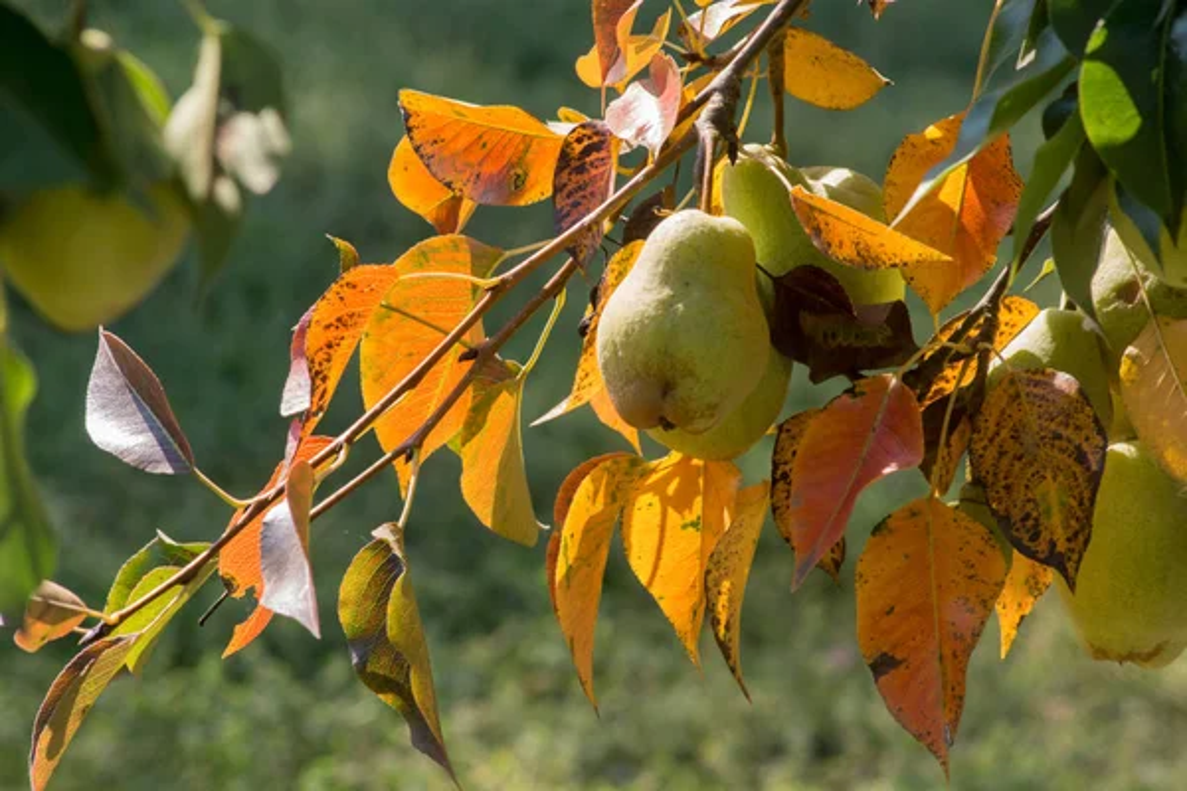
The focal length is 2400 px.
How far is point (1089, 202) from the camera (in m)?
0.758
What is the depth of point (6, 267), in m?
0.522
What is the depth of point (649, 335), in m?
0.761
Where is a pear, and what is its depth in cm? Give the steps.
Pixel: (685, 327)
Endpoints: (659, 426), (711, 216)
Span in the image = √((711 − 659)² + (426 − 216)²) = 216 px
Actual span ≈ 6.9 cm
Depth = focal length × actual span ÷ span in the image = 2400 × 6.9 ÷ 216 = 76.7 cm
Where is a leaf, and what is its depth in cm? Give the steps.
Pixel: (926, 614)
Endpoints: (932, 499), (944, 772)
Span in the image = √((944 − 932)² + (772 − 499)²) = 273 px
Actual span ≈ 9.4 cm
Depth = focal length × actual span ÷ span in the image = 2400 × 9.4 ÷ 273 = 82.6 cm
